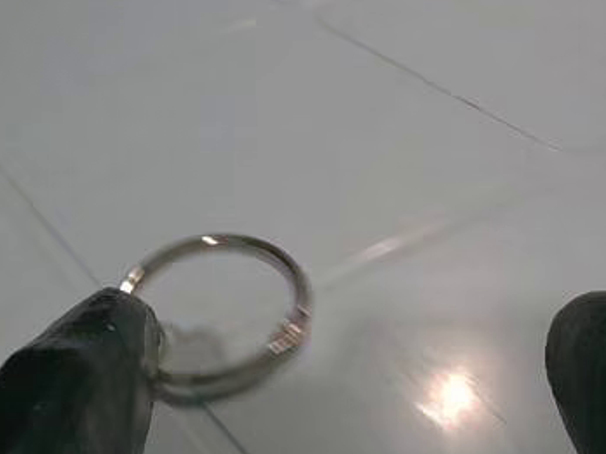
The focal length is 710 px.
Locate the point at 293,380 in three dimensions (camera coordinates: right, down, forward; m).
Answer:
(-0.002, 0.027, 0.123)

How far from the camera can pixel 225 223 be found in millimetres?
156

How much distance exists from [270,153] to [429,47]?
6.5 centimetres

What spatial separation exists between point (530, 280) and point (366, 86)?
8.0cm

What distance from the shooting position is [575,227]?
14.7cm

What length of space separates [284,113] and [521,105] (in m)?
0.061

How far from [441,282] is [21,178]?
10.5cm

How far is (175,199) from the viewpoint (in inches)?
6.45

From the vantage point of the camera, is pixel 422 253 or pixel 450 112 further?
pixel 450 112

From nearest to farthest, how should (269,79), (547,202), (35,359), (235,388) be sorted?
(35,359), (235,388), (547,202), (269,79)

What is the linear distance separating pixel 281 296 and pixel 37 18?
15.8cm

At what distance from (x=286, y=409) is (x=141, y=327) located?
0.031m

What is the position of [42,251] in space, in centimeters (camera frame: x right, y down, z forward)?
(-5.6, 0.5, 15.4)

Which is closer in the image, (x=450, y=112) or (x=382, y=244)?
(x=382, y=244)

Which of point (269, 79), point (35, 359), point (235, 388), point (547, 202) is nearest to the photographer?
point (35, 359)

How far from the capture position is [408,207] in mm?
156

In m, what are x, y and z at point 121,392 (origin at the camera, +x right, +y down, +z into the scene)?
(-0.023, 0.021, 0.087)

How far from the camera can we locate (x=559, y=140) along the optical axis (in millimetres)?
170

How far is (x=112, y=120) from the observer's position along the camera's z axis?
0.192 meters

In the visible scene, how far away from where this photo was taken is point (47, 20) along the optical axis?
0.790ft

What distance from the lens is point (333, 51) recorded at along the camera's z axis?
0.211 metres

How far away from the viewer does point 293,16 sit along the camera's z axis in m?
0.228

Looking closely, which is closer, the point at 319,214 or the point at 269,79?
the point at 319,214
